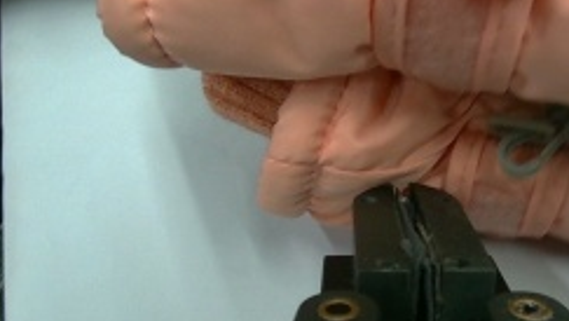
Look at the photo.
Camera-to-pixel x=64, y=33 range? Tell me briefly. 0.221 m or so.
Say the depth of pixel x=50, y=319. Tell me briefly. Looks like 0.142 m.
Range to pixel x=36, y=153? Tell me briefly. About 0.182 m from the camera.
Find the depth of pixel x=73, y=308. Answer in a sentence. Pixel x=73, y=308 sits about 0.142 m away.
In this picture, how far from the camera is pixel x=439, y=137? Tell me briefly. Looks like 0.112 m.
